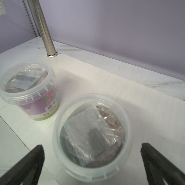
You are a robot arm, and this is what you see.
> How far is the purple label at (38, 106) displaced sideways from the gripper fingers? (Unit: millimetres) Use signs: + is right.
-74
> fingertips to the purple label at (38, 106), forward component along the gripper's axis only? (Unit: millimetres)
54
